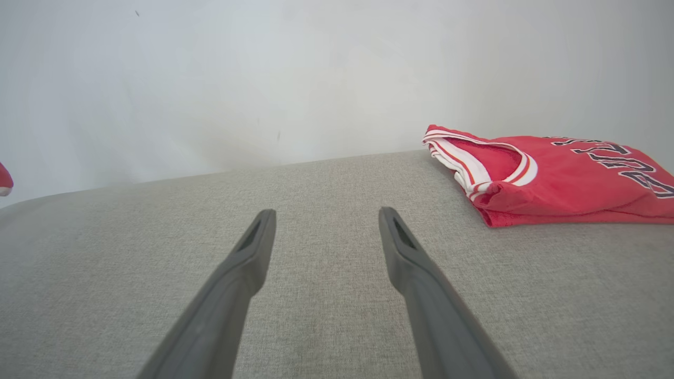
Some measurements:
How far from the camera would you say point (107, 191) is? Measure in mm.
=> Relative to the camera, point (107, 191) sits at a depth of 390 mm.
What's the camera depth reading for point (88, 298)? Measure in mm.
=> From where the picture was taken, point (88, 298) is about 205 mm away.
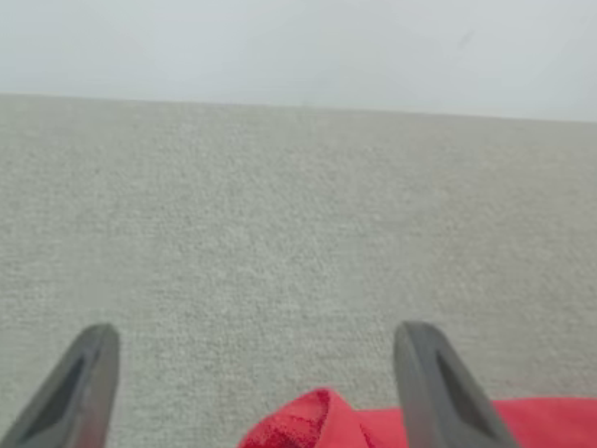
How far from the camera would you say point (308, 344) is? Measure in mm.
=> Relative to the camera, point (308, 344) sits at a depth of 228 mm.
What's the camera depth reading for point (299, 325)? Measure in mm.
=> From where the picture was taken, point (299, 325) is about 234 mm away.
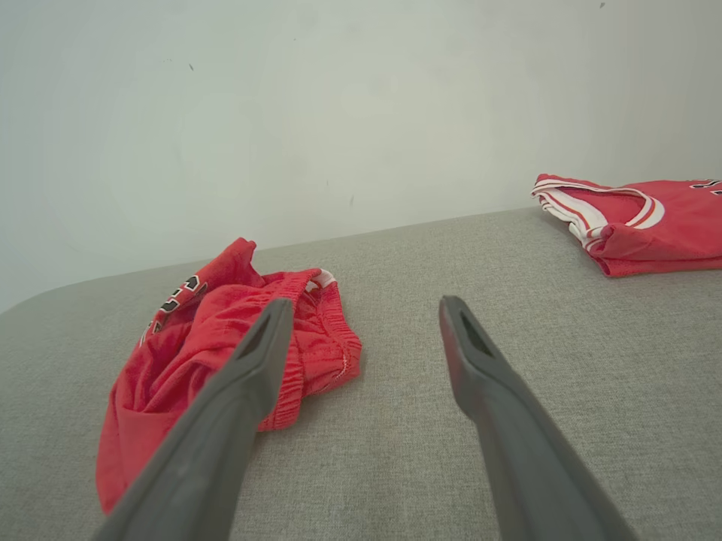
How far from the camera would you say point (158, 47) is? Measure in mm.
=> Relative to the camera, point (158, 47) sits at a depth of 569 mm.
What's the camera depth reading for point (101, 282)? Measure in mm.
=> From where the picture was taken, point (101, 282) is about 544 mm away.
